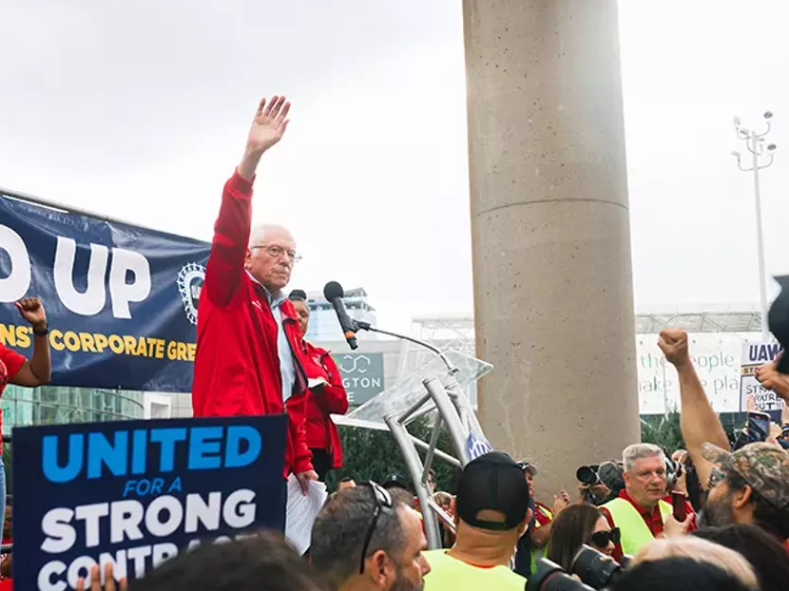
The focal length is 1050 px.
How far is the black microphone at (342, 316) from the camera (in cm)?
535.5
